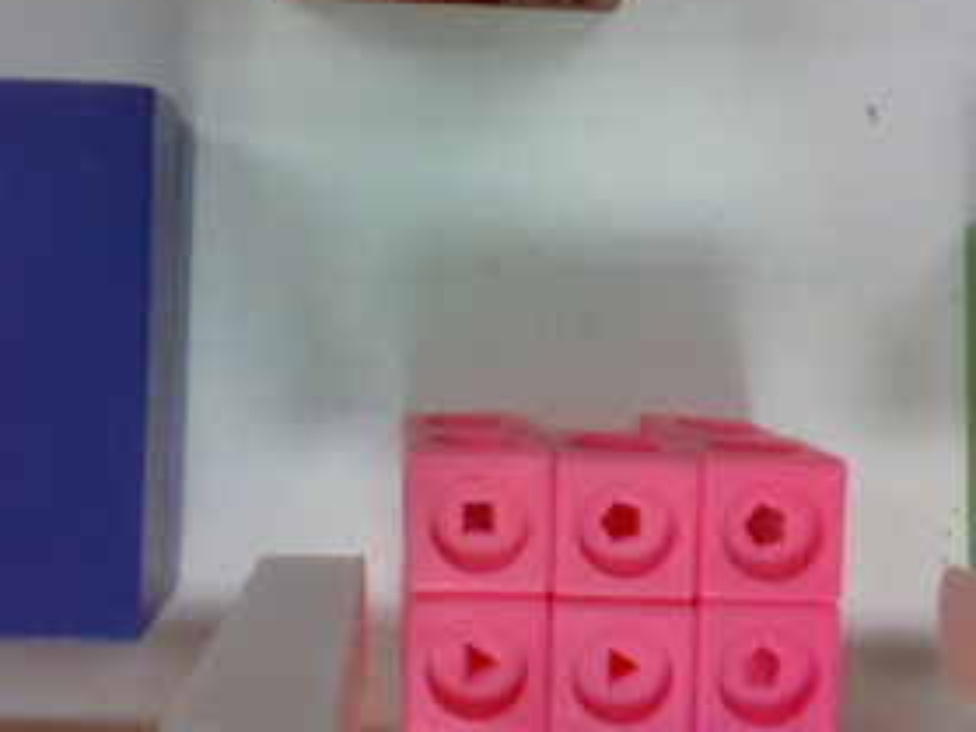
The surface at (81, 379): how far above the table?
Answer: ~2.9 centimeters
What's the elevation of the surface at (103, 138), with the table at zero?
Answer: ~2.9 centimeters
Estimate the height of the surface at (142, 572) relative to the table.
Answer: ~2.8 centimeters
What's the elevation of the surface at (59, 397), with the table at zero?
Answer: ~2.9 centimeters
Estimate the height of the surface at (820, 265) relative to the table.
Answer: ~0.0 centimeters
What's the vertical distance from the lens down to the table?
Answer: ~18.2 centimeters
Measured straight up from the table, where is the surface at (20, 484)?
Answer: ~3.0 centimeters
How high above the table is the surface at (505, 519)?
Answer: ~3.7 centimeters
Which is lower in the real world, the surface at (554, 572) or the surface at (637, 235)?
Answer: the surface at (637, 235)
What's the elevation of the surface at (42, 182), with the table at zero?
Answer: ~2.9 centimeters
